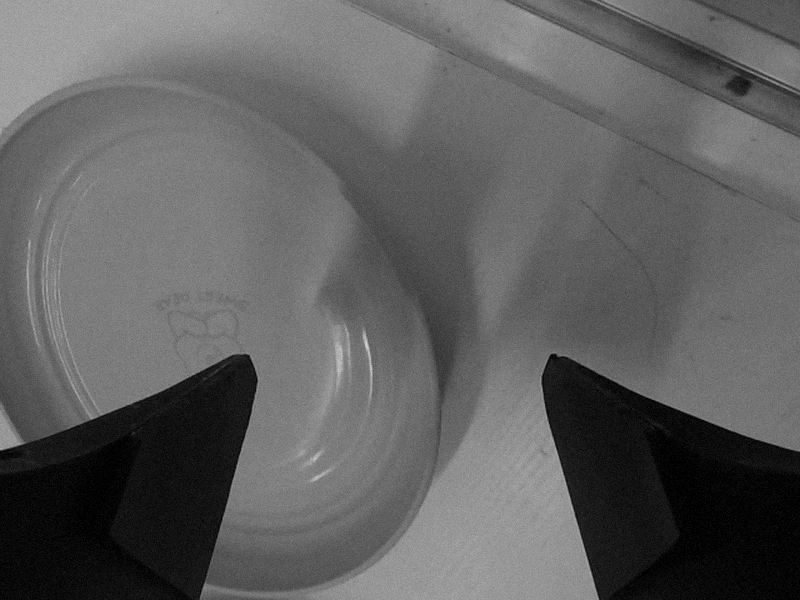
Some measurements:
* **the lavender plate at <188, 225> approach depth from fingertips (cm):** 5.4
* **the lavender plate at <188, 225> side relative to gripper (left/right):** left
